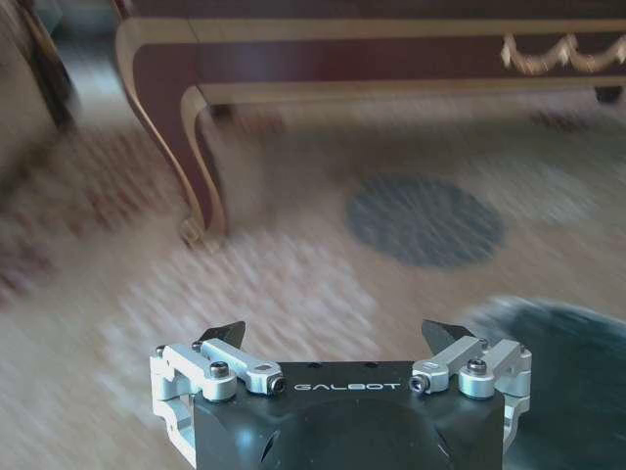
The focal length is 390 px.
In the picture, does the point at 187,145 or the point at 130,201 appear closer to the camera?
the point at 187,145

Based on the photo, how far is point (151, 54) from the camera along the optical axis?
55.7 centimetres

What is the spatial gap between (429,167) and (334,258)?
1.600ft

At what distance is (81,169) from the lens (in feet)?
3.61

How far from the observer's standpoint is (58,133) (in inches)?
46.35

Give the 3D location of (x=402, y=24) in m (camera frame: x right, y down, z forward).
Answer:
(0.136, -0.332, 0.591)

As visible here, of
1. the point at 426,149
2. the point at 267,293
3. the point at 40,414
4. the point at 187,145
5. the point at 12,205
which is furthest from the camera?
the point at 426,149

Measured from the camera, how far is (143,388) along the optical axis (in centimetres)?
55.9

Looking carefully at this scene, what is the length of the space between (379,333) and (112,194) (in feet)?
2.53

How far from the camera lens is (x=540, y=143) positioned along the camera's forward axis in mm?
1219

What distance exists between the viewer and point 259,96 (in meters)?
0.63

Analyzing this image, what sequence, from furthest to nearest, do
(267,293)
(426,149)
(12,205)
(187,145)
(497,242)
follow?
(426,149)
(12,205)
(497,242)
(267,293)
(187,145)

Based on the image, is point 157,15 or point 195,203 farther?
point 195,203

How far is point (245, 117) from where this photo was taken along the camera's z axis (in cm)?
142.7

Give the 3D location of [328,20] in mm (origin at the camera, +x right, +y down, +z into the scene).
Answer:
(20, -326, 568)

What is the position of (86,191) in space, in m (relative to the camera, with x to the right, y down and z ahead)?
(-0.599, -0.127, 1.006)

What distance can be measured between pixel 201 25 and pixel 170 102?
4.91 inches

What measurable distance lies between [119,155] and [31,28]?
389 millimetres

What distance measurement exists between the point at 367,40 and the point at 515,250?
515 millimetres

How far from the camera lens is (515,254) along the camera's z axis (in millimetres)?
791

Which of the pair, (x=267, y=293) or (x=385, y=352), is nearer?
(x=385, y=352)

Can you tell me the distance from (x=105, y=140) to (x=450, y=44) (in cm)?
111.5

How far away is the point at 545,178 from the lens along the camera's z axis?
1.04m
